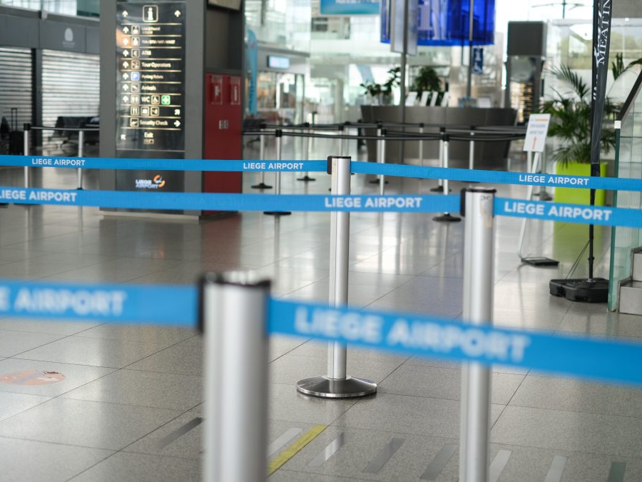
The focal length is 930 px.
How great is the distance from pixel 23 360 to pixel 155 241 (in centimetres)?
462

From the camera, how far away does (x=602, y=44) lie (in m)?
7.00

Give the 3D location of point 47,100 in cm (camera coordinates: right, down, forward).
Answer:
(-755, -388, 2581)

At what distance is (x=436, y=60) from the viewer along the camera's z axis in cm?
3514

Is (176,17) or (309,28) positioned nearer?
(176,17)

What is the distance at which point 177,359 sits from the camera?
5.30 m

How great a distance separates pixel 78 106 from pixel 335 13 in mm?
8047

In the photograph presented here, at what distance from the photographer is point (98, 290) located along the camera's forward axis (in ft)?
6.57

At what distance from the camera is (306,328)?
195 centimetres

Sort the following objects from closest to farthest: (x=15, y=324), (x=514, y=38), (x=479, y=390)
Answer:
(x=479, y=390)
(x=15, y=324)
(x=514, y=38)

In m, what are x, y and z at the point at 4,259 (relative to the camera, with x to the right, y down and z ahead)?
(-2.82, 0.17, 8.34)

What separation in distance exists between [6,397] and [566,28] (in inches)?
648

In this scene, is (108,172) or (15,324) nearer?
(15,324)

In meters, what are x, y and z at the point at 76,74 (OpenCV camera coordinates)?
(-7.11, -4.84, 27.23)

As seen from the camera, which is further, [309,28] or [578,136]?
[309,28]

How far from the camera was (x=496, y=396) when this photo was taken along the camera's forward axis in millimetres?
4782

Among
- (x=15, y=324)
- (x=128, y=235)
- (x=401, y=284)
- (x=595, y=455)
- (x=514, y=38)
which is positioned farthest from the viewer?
(x=514, y=38)

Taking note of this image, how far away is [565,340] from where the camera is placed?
75.5 inches

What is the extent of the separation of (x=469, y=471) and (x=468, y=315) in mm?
529

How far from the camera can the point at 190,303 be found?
193cm

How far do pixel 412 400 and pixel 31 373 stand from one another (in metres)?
2.01

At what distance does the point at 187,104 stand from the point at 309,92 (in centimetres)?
2596

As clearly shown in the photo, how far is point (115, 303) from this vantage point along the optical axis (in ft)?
6.49
